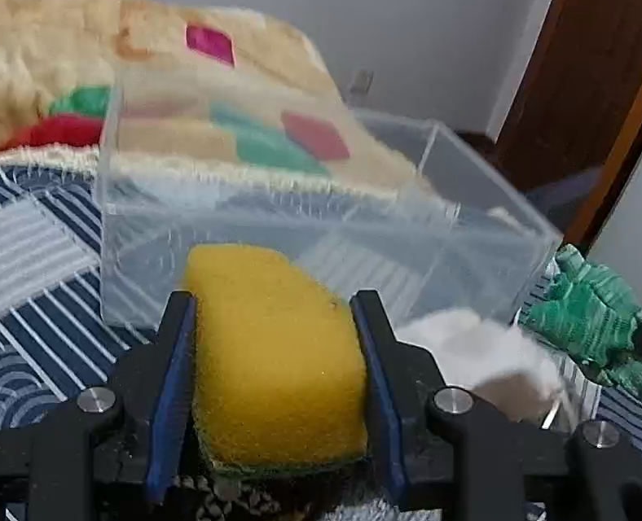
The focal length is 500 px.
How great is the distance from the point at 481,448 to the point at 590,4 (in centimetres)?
233.2

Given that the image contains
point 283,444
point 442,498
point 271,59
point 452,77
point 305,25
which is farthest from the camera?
point 452,77

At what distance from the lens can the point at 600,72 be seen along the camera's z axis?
1.79 metres

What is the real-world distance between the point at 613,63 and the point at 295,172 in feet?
6.43

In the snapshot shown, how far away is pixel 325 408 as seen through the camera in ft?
0.31

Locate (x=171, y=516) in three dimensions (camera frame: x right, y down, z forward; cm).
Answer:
(-4.3, 8.1, 13.6)

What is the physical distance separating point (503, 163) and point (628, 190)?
1.16 m

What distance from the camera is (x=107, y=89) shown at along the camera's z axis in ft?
1.84

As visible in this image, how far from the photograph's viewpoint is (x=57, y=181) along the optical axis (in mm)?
298

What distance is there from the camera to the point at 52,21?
611mm

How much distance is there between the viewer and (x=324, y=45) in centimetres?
172.4

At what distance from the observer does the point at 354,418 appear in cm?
9.8

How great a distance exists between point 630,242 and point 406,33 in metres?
1.19

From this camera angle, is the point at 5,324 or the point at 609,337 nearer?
the point at 5,324

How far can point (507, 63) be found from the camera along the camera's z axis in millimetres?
2197

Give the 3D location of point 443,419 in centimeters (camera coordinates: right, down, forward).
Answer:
(2.0, 2.6, 7.5)

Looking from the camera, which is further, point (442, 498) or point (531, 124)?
point (531, 124)

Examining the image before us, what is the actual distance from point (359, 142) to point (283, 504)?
0.977 feet

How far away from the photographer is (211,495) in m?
0.14

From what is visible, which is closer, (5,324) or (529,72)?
(5,324)

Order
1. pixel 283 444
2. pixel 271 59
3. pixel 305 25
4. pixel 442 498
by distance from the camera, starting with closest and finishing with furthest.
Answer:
pixel 442 498 → pixel 283 444 → pixel 271 59 → pixel 305 25

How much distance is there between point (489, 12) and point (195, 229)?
2202mm

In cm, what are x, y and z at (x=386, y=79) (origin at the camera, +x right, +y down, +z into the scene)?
(28.0, -73.7, 195.9)
